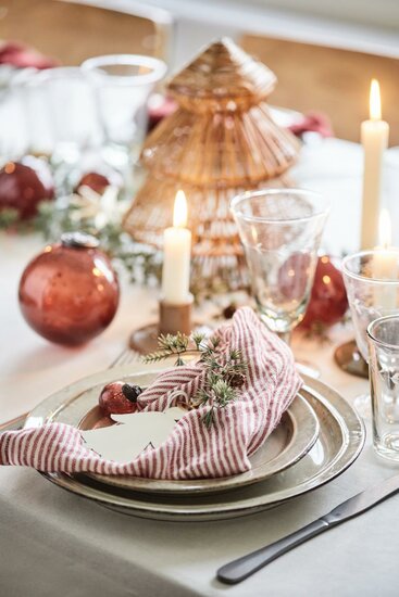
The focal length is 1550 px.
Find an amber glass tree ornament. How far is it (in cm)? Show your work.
Pixel: (211, 155)
Edge pixels: (194, 279), (239, 49)
Apparent size = sqrt((239 - 194)^2 + (279 - 49)^2) = 234 px
True size ≈ 25.0 cm
Distance = focal length * true size / apparent size = 1550 * 25.0 / 234 = 165.6 cm
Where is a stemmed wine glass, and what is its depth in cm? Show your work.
Pixel: (281, 251)
Edge pixels: (278, 189), (287, 342)
Apparent size = sqrt((287 - 278)^2 + (342 - 189)^2) = 153 px
True size ≈ 14.4 cm
Distance = focal length * true size / apparent size = 1550 * 14.4 / 153 = 145.9 cm
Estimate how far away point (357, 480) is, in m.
1.285
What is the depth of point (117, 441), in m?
1.262
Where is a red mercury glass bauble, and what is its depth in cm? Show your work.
Pixel: (70, 291)
Edge pixels: (57, 342), (83, 235)
Apparent size = sqrt((83 - 57)^2 + (342 - 235)^2) = 110 px
True size ≈ 11.0 cm
Distance = focal length * true size / apparent size = 1550 * 11.0 / 110 = 155.0 cm
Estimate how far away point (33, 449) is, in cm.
122.9
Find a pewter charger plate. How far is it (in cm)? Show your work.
Pixel: (249, 497)
Edge pixels: (47, 478), (363, 442)
Apparent size = sqrt((363 - 47)^2 + (478 - 442)^2) = 318 px
True size ≈ 25.5 cm
Distance = focal length * true size / apparent size = 1550 * 25.5 / 318 = 124.3 cm
